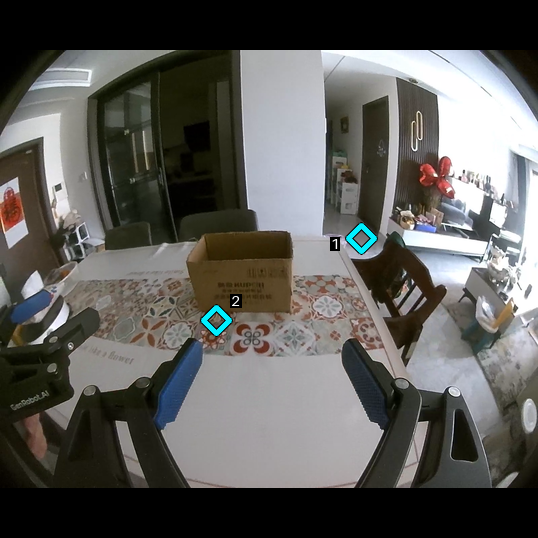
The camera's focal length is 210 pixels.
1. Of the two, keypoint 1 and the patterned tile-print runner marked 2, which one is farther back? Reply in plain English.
In terms of distance to the camera, between keypoint 1 and the patterned tile-print runner marked 2 the larger belongs to keypoint 1.
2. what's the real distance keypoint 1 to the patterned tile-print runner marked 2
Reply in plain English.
The 3D distance between keypoint 1 and the patterned tile-print runner marked 2 comes to 2.613 m.
